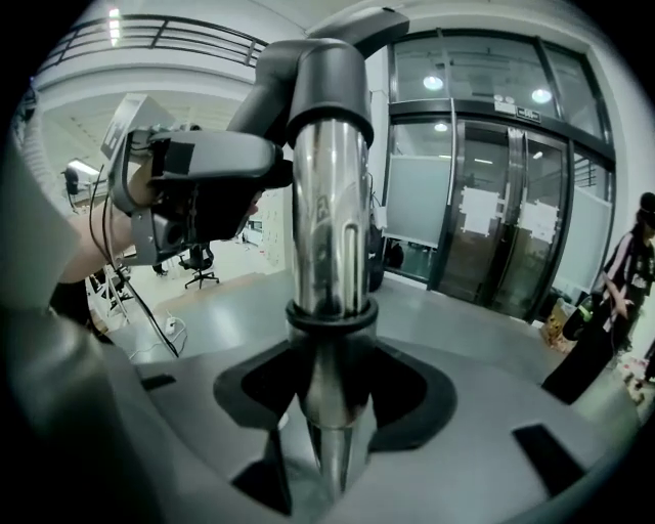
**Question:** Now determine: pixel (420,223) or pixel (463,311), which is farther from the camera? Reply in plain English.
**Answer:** Comparing pixel (420,223) with pixel (463,311), the object at greater depth is pixel (420,223).

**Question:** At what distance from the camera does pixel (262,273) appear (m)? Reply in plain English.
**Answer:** Pixel (262,273) has a depth from the camera of 2.71m.

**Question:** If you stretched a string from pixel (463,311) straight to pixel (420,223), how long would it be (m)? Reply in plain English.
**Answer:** A string stretched from pixel (463,311) to pixel (420,223) would measure 1.40m.

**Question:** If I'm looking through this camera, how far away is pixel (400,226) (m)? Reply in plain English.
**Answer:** In camera coordinates, pixel (400,226) has a depth of 2.32m.

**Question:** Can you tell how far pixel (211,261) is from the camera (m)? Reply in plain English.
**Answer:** In camera coordinates, pixel (211,261) has a depth of 2.35m.

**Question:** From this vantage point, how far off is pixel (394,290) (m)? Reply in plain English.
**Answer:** The range from the camera to pixel (394,290) is 2.17m.

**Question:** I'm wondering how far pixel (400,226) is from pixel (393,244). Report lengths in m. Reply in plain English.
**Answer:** A string stretched from pixel (393,244) to pixel (400,226) would measure 0.32m.

